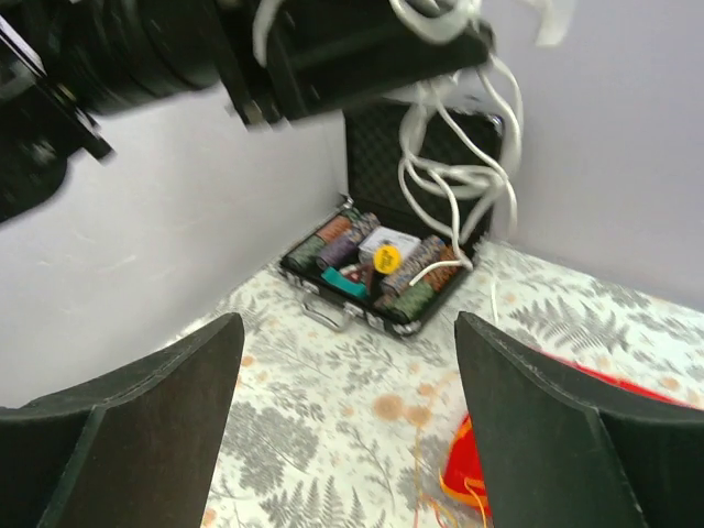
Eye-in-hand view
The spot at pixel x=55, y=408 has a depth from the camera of 6.7 centimeters.
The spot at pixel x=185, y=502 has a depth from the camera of 10.1 centimeters.
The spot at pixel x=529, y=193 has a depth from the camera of 68.3 centimeters.
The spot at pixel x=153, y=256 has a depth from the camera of 70.9 centimeters.
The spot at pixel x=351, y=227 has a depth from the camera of 80.6 centimeters.
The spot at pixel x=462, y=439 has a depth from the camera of 43.9 centimeters.
